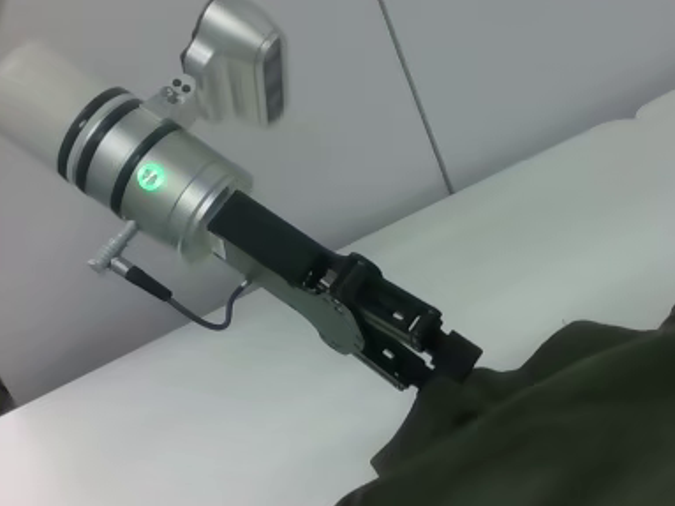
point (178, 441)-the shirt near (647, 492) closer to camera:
the shirt near (647, 492)
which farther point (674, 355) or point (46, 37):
point (46, 37)
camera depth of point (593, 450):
0.491 m
